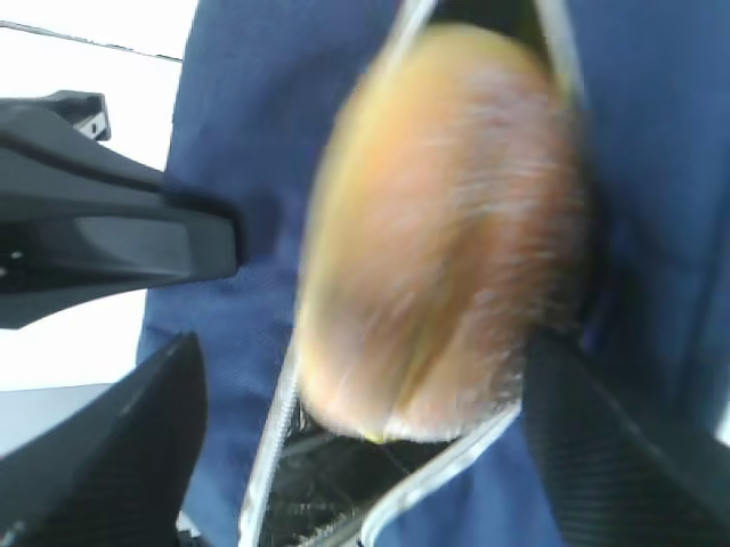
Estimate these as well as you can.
To point the jaws dead-on at the bread at [445, 228], how much should they move horizontally and vertically in the end effector's frame? Give it in mm. A rough figure will do. Reply in plain English. -> You point straight at the bread at [445, 228] after moving 16 millimetres to the right and 33 millimetres up.
